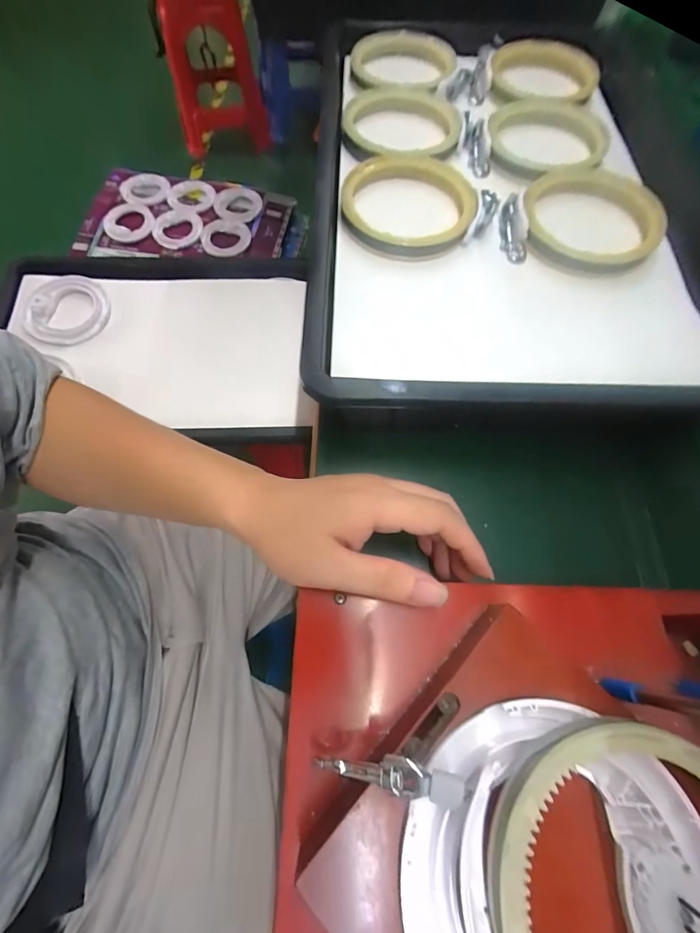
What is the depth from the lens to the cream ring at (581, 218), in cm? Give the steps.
Edge pixels: (526, 218), (667, 219)
Physical size across the line of sight ≈ 12.9 cm
Size in pixels = √((667 − 526)² + (219 − 218)²) = 141 px
Focal length ≈ 380 px
Depth = focal length × physical size / size in pixels = 380 × 12.9 / 141 = 34.8 cm
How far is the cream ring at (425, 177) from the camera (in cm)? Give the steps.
Edge pixels: (340, 206), (478, 206)
Physical size across the line of sight ≈ 13.0 cm
Size in pixels = 478 − 340 = 138 px
Depth = focal length × physical size / size in pixels = 380 × 13.0 / 138 = 35.8 cm
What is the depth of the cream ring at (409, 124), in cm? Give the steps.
Edge pixels: (341, 122), (462, 124)
Physical size across the line of sight ≈ 12.7 cm
Size in pixels = √((462 − 341)² + (124 − 122)²) = 121 px
Depth = focal length × physical size / size in pixels = 380 × 12.7 / 121 = 39.9 cm
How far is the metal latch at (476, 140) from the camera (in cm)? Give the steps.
Edge pixels: (468, 111), (481, 178)
Physical size across the line of sight ≈ 7.2 cm
Size in pixels = √((481 − 468)² + (178 − 111)²) = 68 px
Depth = focal length × physical size / size in pixels = 380 × 7.2 / 68 = 40.2 cm
